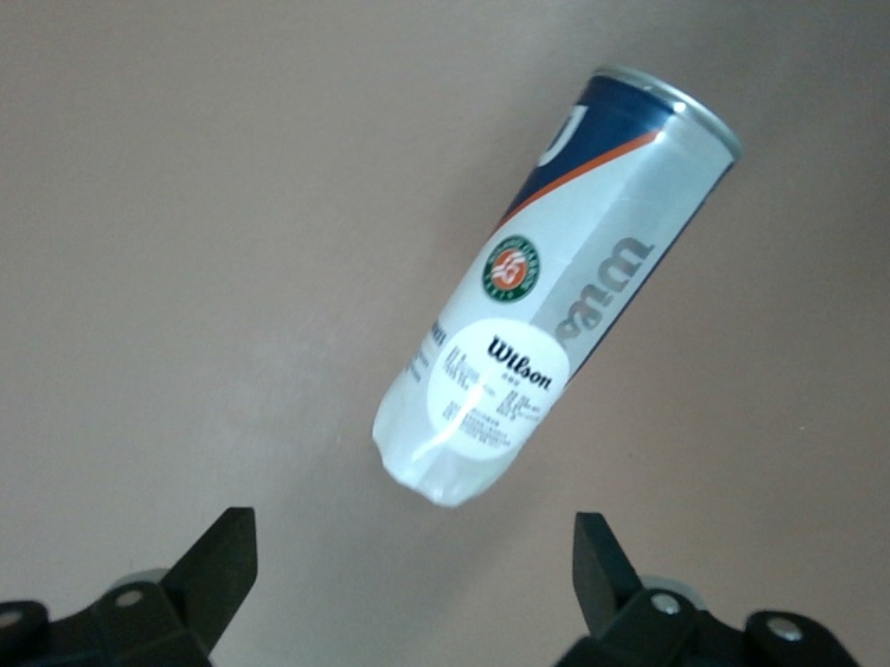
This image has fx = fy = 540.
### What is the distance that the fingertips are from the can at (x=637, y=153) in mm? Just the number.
168

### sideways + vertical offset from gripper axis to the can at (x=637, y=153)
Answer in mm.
right 85; up 131

